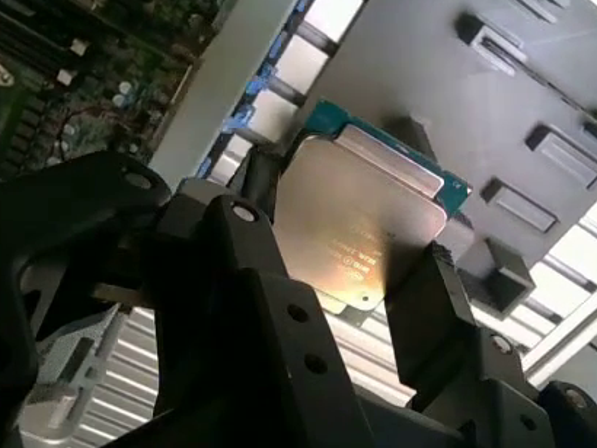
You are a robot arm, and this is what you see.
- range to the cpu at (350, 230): 14.3 centimetres
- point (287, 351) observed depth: 7.7 centimetres
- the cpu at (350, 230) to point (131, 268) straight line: 5.8 centimetres
